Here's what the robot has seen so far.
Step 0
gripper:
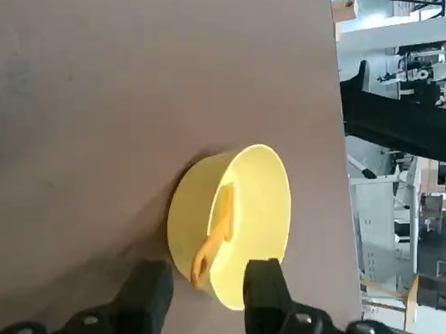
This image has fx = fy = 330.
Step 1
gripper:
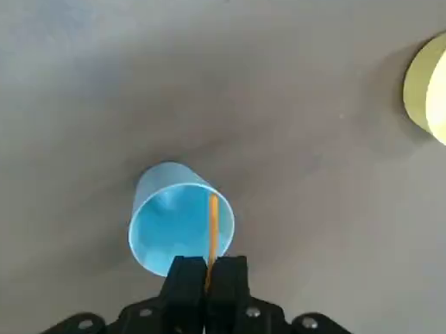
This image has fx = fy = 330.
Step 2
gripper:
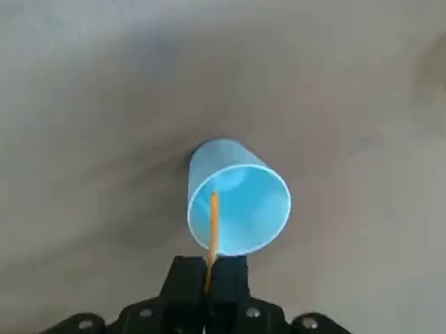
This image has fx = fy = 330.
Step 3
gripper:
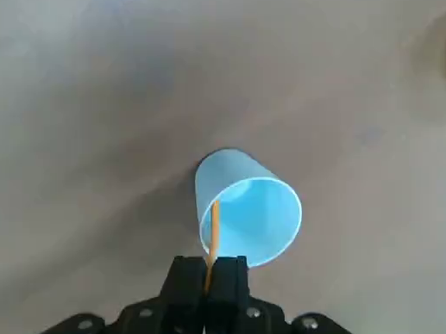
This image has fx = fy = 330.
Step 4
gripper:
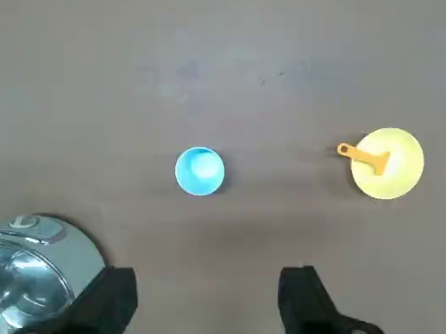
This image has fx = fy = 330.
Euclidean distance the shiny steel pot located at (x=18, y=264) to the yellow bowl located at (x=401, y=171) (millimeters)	683
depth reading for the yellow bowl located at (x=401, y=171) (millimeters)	571
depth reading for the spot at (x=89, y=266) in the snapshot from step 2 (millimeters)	328
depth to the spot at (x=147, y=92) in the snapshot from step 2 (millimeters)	274
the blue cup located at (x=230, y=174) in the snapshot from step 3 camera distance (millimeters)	239
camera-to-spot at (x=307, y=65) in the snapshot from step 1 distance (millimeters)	306
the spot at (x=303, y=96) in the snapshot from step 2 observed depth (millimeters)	303
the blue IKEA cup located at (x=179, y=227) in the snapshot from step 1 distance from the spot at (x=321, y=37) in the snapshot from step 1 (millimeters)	216
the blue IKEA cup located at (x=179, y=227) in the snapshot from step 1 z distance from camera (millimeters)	307
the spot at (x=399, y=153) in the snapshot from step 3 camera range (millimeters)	356
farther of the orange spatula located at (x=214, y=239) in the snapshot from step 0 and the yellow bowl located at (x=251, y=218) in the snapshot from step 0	yellow bowl
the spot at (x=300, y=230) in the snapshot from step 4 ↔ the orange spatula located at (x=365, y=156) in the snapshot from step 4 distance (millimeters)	176
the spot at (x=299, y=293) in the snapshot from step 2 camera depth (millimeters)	406
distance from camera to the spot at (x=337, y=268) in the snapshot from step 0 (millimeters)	601
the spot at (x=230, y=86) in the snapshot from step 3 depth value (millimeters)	279
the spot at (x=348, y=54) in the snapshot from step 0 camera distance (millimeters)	2371
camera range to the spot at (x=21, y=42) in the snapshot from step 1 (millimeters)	246
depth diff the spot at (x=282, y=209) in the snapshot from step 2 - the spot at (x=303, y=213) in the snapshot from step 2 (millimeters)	-101
